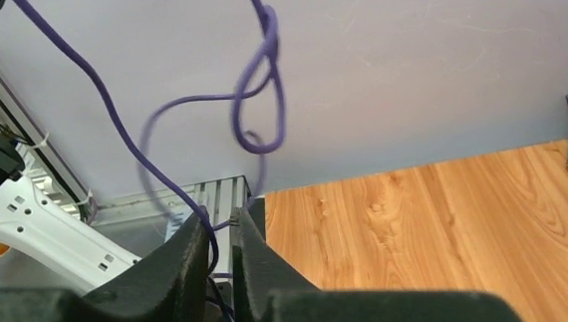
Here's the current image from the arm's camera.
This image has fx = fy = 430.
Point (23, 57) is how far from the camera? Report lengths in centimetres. 57.3 cm.
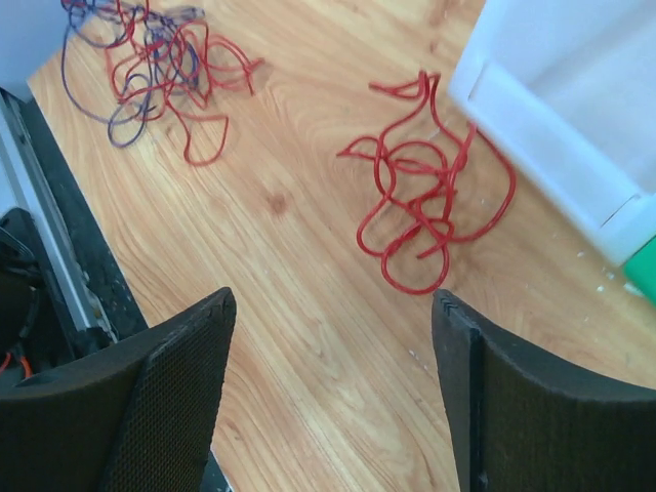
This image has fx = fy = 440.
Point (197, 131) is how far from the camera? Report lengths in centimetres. 33.8 cm.
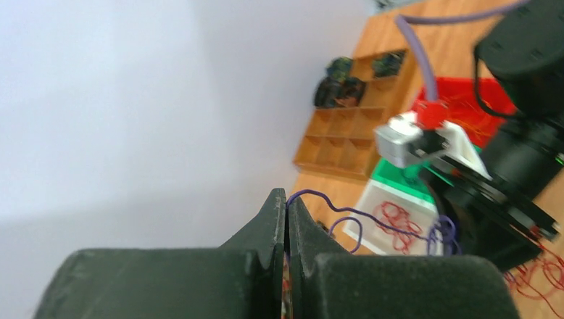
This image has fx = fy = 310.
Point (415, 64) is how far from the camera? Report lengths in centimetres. 76.2 cm.
